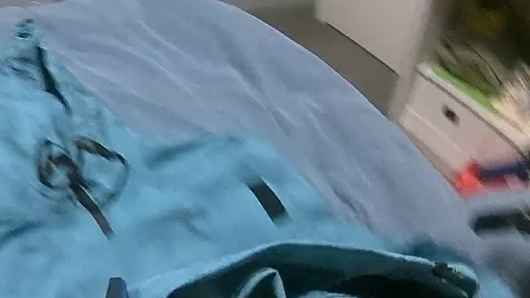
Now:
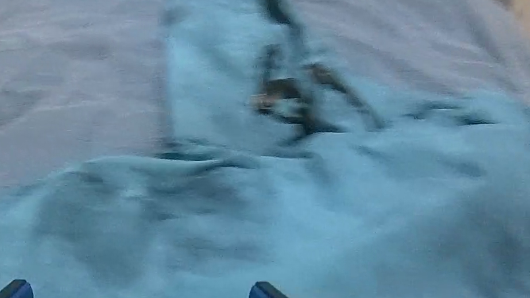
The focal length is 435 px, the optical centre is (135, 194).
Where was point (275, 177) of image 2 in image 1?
[54, 225]
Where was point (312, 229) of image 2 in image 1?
[75, 255]
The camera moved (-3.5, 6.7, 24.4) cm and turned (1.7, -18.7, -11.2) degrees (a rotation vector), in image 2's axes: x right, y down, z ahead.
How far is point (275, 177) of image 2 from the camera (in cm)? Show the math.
Same point in image 1: (54, 225)
Lens distortion: too large to triangulate
Depth by eye ≈ 31.3 cm
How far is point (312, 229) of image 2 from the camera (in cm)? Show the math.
Same point in image 1: (75, 255)
Lens distortion: too large to triangulate
Depth by eye ≈ 26.8 cm
